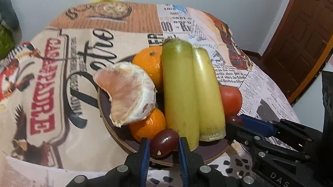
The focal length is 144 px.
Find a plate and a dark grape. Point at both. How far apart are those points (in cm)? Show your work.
Plate: pixel (165, 161), depth ≈ 12.7 cm
Dark grape: pixel (164, 142), depth ≈ 11.3 cm
Gap across the image ≈ 2.2 cm
Depth gap = 12.7 - 11.3 = 1.4 cm
Straight-line distance = sqrt(gap across the image^2 + depth gap^2) = sqrt(2.2^2 + 1.4^2) = 2.6 cm
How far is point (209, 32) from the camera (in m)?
0.360
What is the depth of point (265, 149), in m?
0.103
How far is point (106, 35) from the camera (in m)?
0.297
